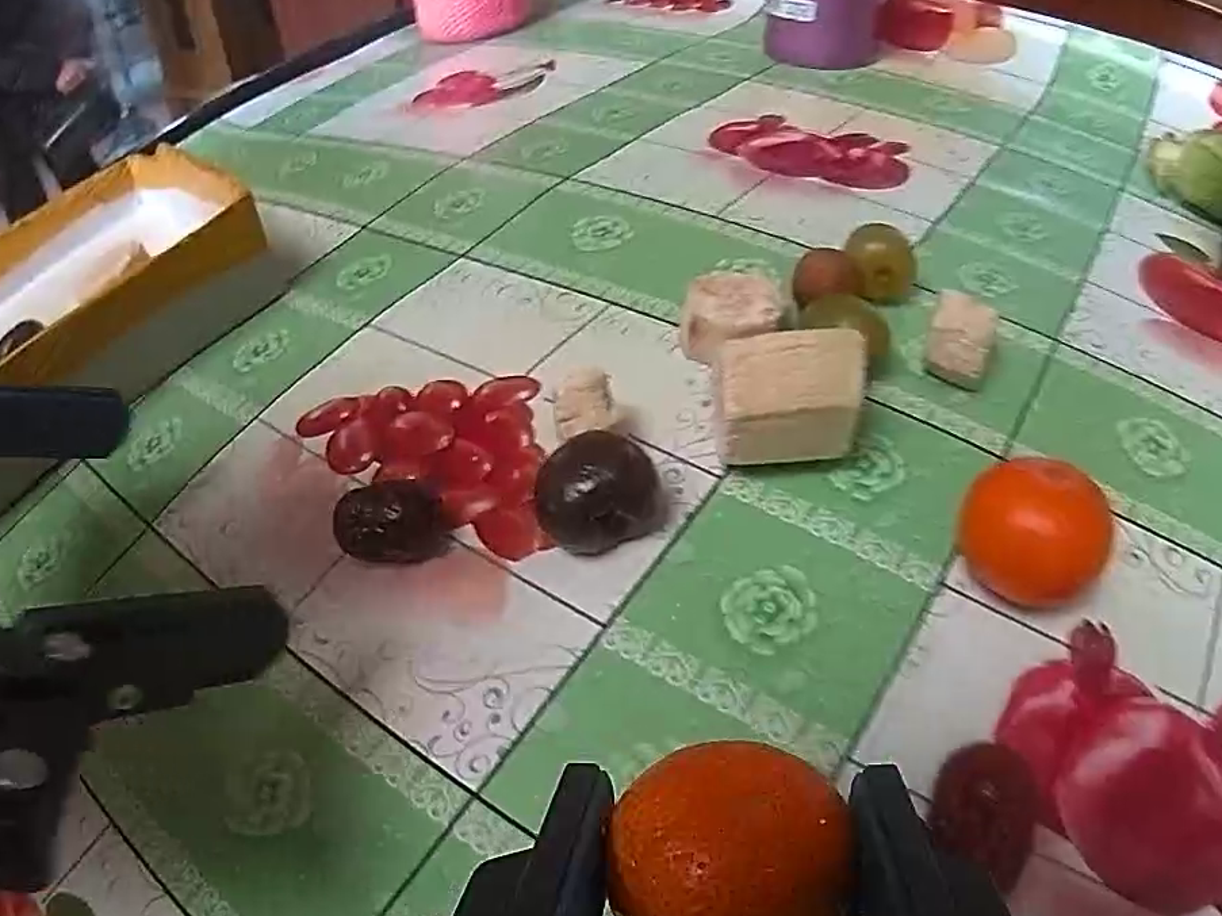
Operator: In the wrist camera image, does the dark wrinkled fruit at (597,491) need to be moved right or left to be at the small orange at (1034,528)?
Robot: right
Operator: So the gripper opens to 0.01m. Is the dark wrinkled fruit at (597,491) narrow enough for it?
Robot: no
